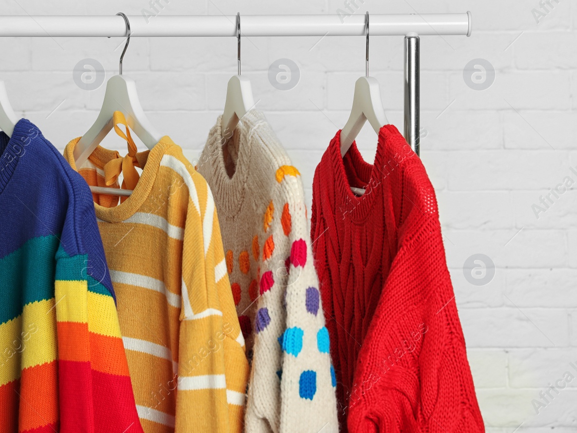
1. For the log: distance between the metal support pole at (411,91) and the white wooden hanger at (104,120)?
I get 0.42 m.
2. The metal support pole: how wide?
About 0.02 m, judging by the image.
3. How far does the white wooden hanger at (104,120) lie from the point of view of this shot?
It's 1.25 m away.
